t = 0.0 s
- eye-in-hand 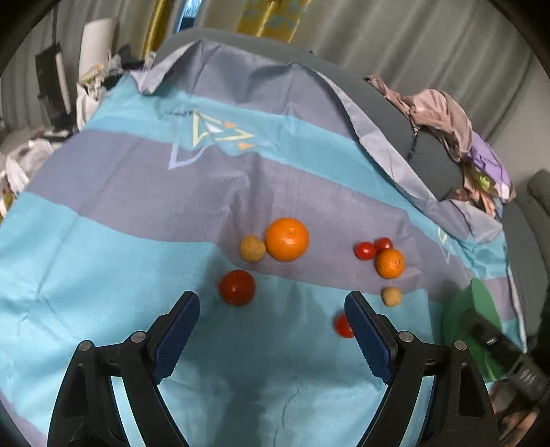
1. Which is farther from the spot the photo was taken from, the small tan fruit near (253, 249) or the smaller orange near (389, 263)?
The smaller orange
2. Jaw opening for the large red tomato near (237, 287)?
~3.2 cm
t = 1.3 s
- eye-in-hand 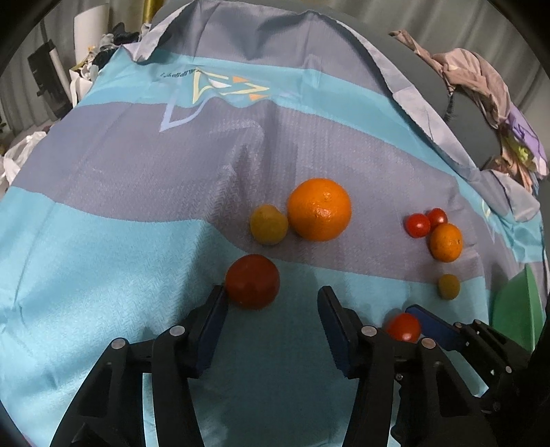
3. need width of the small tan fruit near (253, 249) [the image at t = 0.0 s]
~2.7 cm
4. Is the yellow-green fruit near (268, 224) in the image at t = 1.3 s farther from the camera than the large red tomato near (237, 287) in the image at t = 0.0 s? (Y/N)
N
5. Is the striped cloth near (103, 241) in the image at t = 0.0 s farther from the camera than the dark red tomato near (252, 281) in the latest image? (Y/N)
Y
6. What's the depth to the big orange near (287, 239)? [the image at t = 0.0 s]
~20.9 cm
